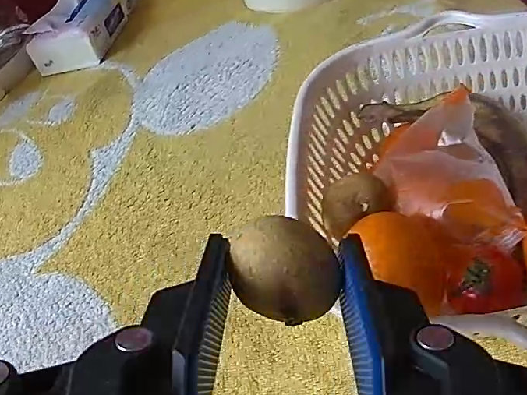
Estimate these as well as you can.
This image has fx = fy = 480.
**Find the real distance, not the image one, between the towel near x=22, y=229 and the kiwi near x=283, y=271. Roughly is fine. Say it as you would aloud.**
eleven inches

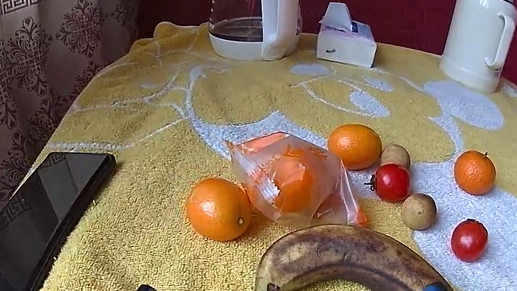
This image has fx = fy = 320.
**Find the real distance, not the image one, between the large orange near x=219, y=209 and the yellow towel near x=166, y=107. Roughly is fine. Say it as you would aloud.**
seven inches

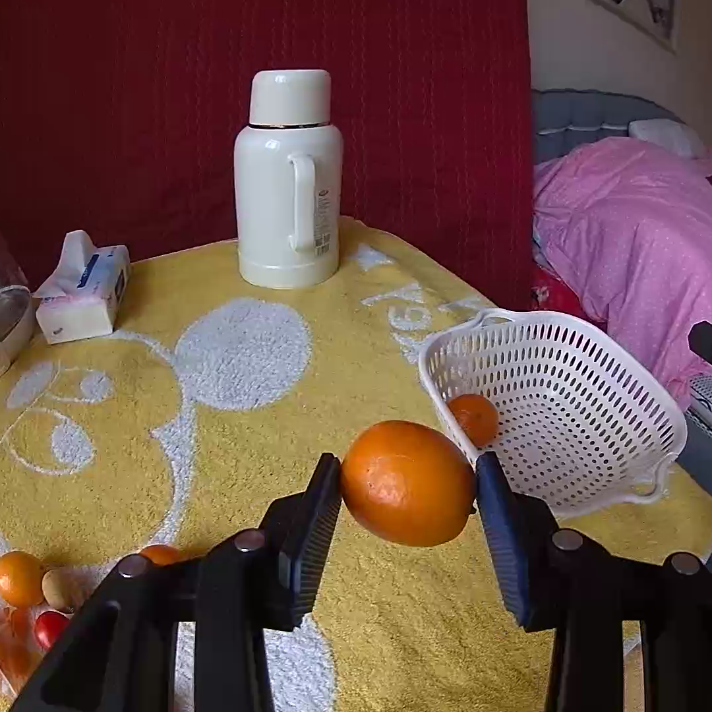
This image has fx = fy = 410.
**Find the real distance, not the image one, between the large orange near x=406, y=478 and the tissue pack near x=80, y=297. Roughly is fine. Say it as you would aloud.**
sixteen inches

